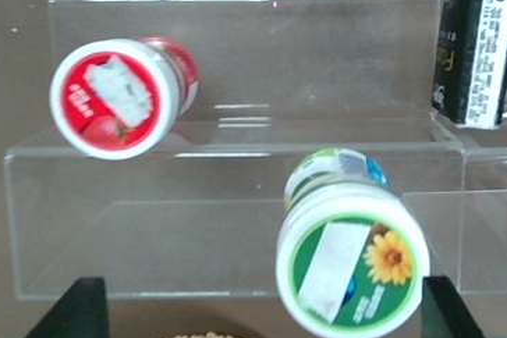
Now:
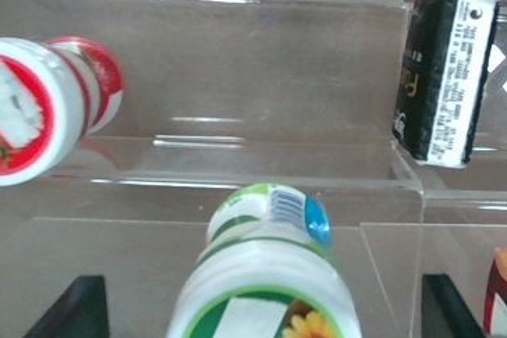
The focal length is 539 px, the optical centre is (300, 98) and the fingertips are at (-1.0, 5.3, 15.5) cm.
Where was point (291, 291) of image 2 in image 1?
[372, 216]
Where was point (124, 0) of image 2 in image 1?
[195, 4]
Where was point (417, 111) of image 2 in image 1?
[454, 83]
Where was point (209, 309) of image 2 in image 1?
[310, 233]
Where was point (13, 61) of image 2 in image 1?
[126, 57]
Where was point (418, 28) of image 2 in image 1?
[450, 12]
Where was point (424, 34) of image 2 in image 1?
[456, 16]
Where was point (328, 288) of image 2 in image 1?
[400, 213]
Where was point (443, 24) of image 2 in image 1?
[473, 7]
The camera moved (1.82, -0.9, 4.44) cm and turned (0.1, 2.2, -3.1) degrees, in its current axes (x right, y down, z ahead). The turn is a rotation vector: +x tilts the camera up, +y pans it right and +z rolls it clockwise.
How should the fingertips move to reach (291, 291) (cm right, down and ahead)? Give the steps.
Same point in image 1: (372, 216)
Lens distortion: small
Without the rotation = (372, 216) rotated by (-0.1, -2.2, 3.1) degrees = (345, 220)
Disparity in y = 220 − 291 = -71 px
Pixels from centre = 220 − 98 = 122 px
Depth = (focal length × move down − pixels from centre × move ahead) / disparity = (539 × (-0.9) − 122 × 4.44) / (-71) = (-485.1 − 541.68) / (-71) = -1026.78 / (-71) = 14.5 cm
Right of the camera = (x − centre x) × depth / focal length = (291 − 300) × 14.5 / 539 = -0.2 cm
Down from the camera = (y − centre y) × depth / focal length = (291 − 98) × 14.5 / 539 = 5.2 cm
From the fingertips = (right, down, depth) − fingertips = (-0.2, 5.2, 14.5) − (-1.0, 5.3, 15.5) = (0.8, -0.1, -1.0) cm
Is that point where the fingertips would close? yes
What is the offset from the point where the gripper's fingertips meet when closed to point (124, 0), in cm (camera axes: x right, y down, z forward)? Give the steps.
Same point in image 1: (195, 4)
Lens distortion: small
Without the rotation = (195, 4) rotated by (-0.1, -2.2, 3.1) degrees = (179, -2)
Disparity in x = 179 − 124 = 55 px
Pixels from centre = 179 − 300 = -121 px
Depth = (focal length × move right − pixels from centre × move ahead) / disparity = (539 × 1.82 − (-121) × 4.44) / 55 = (980.98 − (-537.24)) / 55 = 1518.22 / 55 = 27.6 cm
Right of the camera = (x − centre x) × depth / focal length = (124 − 300) × 27.6 / 539 = -9.0 cm
Down from the camera = (y − centre y) × depth / focal length = (0 − 98) × 27.6 / 539 = -5.0 cm
From the fingertips = (right, down, depth) − fingertips = (-9.0, -5.0, 27.6) − (-1.0, 5.3, 15.5) = (-8.0, -10.3, 12.1) cm
Is that point where the fingertips would close? no
